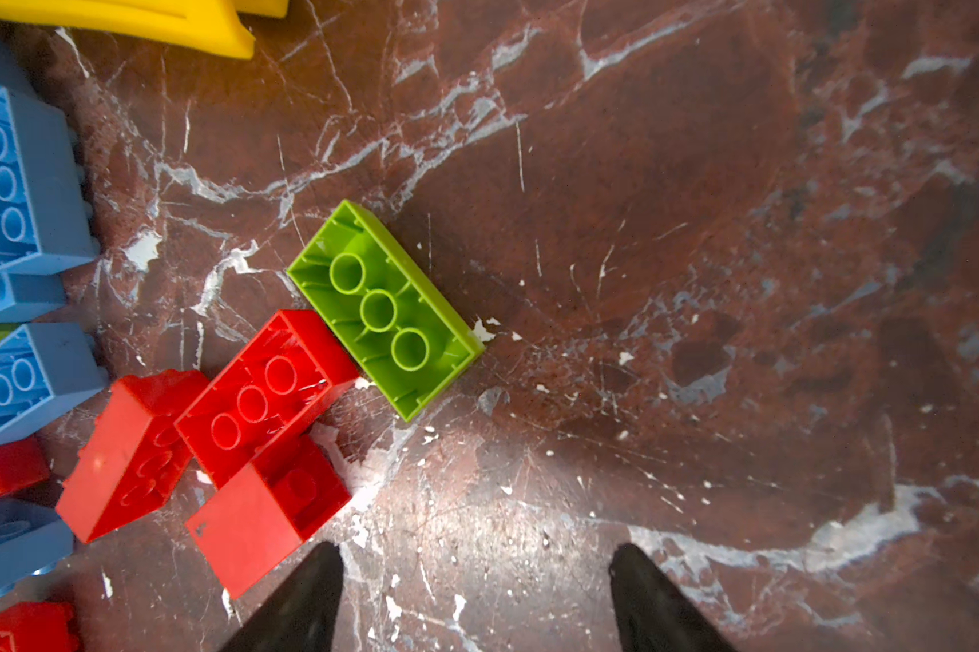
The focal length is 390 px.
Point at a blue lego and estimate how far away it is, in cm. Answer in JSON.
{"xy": [25, 383], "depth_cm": 16.9}
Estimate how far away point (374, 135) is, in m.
0.146
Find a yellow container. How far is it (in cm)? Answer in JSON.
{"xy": [193, 20], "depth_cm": 12.2}
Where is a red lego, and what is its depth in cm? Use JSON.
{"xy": [132, 461], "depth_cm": 14.7}
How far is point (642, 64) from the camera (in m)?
0.124
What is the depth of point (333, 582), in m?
0.092
